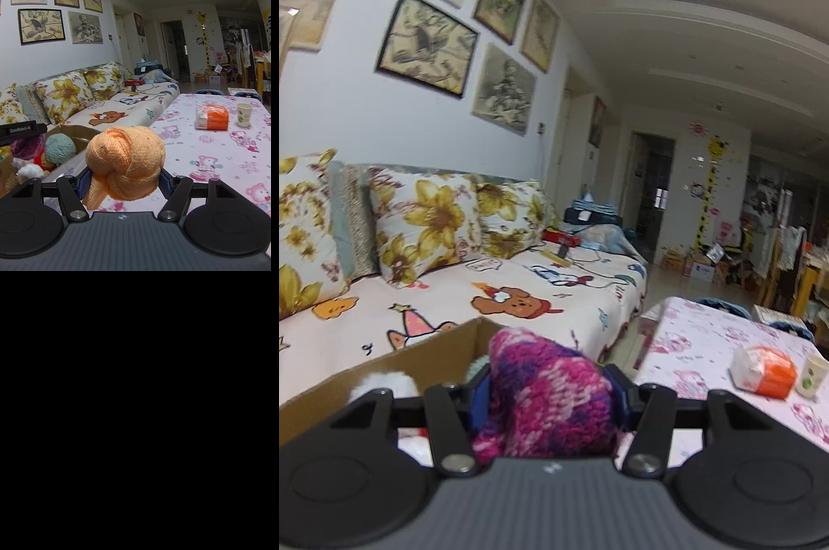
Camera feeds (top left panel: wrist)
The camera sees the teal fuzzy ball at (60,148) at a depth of 272 mm.
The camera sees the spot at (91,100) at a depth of 1188 mm.
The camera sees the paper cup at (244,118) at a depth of 411 mm.
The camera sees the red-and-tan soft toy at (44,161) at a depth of 266 mm.
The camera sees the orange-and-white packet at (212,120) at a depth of 425 mm.
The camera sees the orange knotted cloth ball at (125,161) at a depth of 100 mm.
